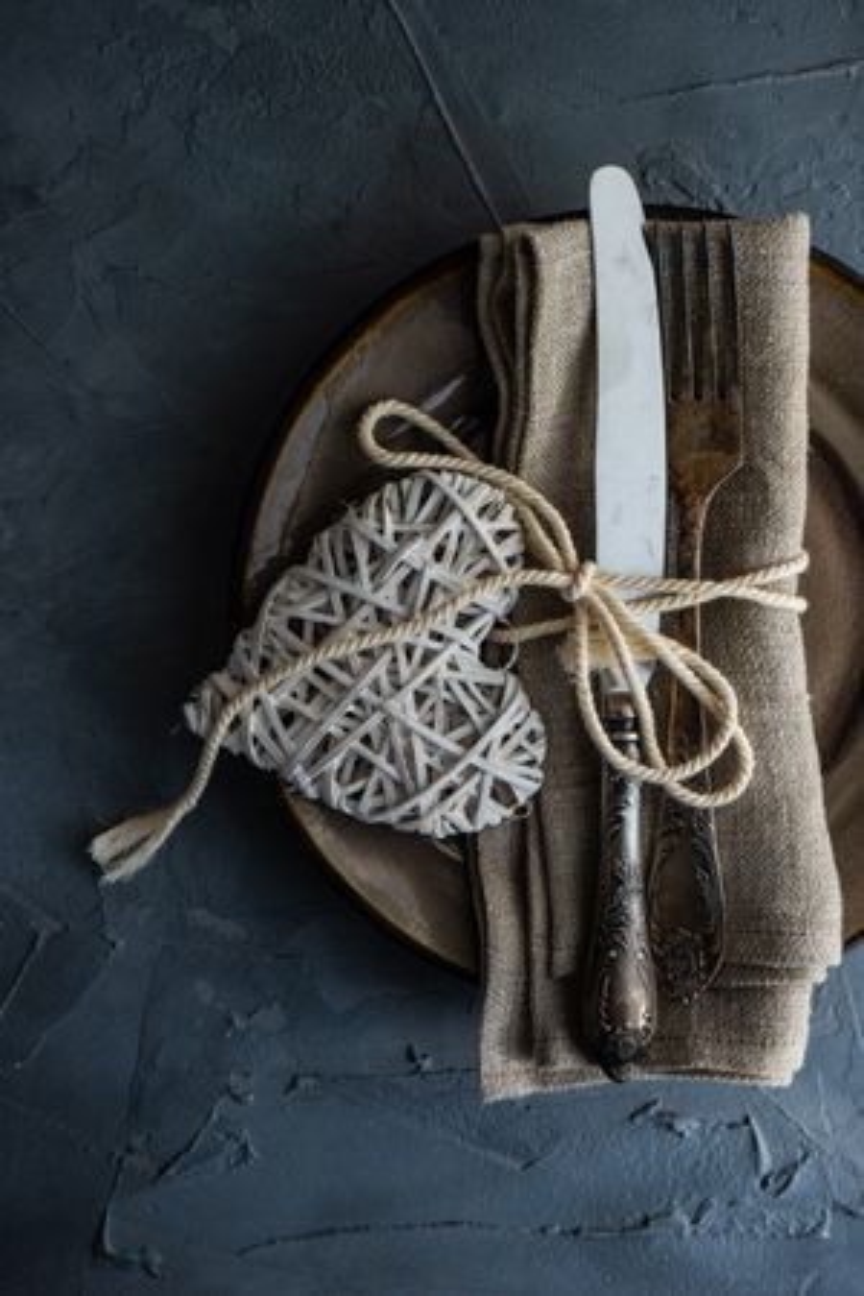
Question: Length of the burlap napkin (longest side)?
Answer: ~22.6cm.

Question: How far is the silver fork at 695,488 to the twine knot at 580,649?
Answer: ~5.3cm.

Question: Does the white woven heart measure less than 19cm from side to side? Yes or no?
Answer: Yes.

Question: How far is the twine knot from where the picture was taken?
Answer: ~66.4cm.

